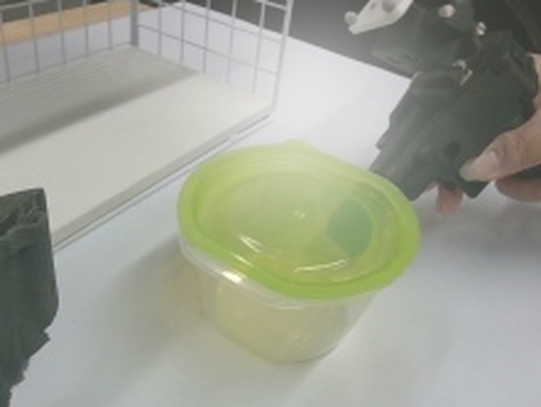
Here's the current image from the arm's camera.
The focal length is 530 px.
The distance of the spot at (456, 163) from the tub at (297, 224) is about ten centimetres.
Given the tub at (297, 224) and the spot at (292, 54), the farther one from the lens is the spot at (292, 54).
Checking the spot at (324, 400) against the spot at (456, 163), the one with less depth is the spot at (324, 400).
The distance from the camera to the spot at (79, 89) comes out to thirty-nine centimetres.
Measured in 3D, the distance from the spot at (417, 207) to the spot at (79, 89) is twenty-six centimetres.
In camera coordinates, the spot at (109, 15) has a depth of fifty-seven centimetres.
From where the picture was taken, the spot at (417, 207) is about thirty-six centimetres away.
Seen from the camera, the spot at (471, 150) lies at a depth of twenty-seven centimetres.
